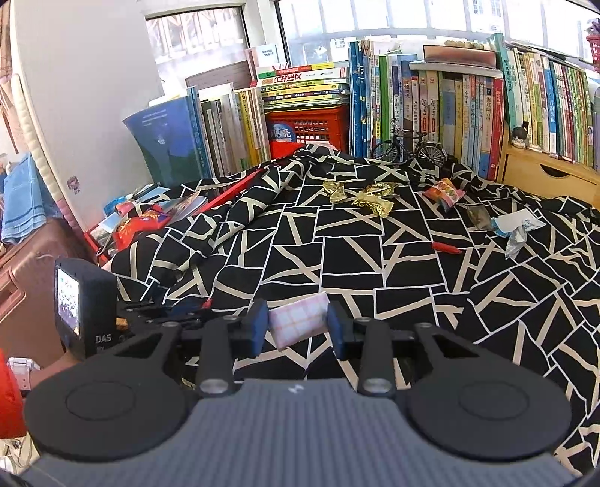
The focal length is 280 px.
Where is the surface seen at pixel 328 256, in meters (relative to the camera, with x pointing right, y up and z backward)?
(0.046, -0.026, -0.398)

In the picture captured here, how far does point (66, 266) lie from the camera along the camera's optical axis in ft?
0.578

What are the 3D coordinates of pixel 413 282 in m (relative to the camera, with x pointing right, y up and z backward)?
(0.149, -0.055, -0.331)

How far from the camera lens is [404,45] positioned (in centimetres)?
59.3

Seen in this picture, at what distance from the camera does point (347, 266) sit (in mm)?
377

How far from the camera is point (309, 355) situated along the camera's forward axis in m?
0.281

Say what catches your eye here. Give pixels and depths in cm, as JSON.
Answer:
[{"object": "pink checked packet", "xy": [298, 323], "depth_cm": 12.7}, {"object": "books", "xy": [431, 97], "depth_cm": 49.5}]

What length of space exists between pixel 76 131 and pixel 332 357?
66.9cm

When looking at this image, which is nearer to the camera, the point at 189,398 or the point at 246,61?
the point at 189,398

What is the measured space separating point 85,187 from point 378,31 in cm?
93.1

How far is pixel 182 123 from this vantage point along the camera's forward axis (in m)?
0.479

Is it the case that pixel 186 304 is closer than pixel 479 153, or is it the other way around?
pixel 186 304

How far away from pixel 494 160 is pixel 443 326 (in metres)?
0.410

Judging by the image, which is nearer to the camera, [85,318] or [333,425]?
[333,425]

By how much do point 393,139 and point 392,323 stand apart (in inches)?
17.65

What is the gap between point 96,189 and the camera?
0.532 m

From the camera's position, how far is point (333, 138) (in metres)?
0.638

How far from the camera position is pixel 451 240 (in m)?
0.377
